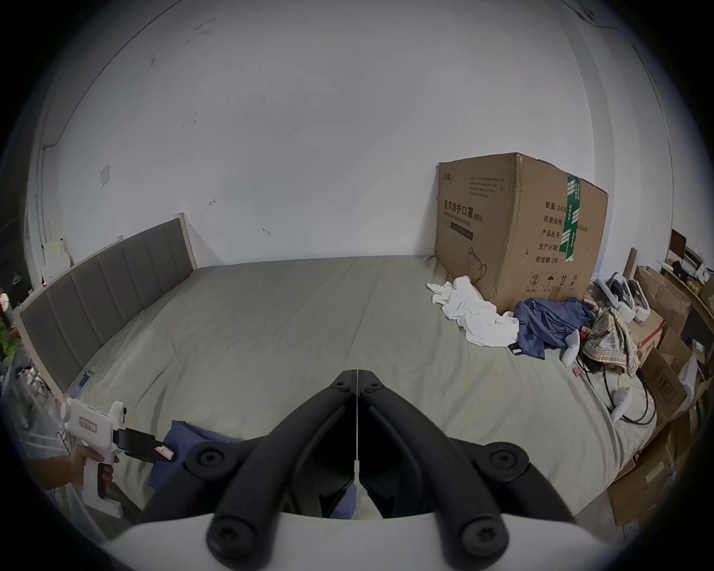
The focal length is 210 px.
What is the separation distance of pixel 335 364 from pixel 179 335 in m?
0.553

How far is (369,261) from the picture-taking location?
3.431 ft

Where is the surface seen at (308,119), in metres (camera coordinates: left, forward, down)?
(0.236, 0.808, -0.814)

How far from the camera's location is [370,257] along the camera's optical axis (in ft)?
3.546

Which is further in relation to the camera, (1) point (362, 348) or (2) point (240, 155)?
(2) point (240, 155)

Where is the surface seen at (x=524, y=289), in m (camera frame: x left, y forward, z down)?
(-0.523, 0.524, 0.011)

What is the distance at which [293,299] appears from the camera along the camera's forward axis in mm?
734

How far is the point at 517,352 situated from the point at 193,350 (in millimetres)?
900

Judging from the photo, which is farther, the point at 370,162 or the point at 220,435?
the point at 370,162

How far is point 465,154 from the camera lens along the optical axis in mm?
864

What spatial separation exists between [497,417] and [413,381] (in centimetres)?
19.4

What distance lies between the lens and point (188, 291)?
0.830m

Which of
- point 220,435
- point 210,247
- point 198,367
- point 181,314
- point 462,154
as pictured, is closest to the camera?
point 220,435

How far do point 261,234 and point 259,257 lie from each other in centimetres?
14.0

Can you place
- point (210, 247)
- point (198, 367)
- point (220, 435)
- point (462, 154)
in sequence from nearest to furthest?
point (220, 435) → point (198, 367) → point (462, 154) → point (210, 247)

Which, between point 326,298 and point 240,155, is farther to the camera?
point 240,155

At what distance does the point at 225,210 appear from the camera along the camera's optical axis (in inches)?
39.95

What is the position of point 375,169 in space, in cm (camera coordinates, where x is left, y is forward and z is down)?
(-9.1, 93.1, -57.2)

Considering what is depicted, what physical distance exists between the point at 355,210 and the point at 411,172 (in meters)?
0.344

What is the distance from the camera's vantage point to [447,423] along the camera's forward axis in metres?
0.311

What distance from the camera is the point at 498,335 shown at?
0.471 meters

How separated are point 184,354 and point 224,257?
0.843 meters

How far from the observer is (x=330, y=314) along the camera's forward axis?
2.108 ft
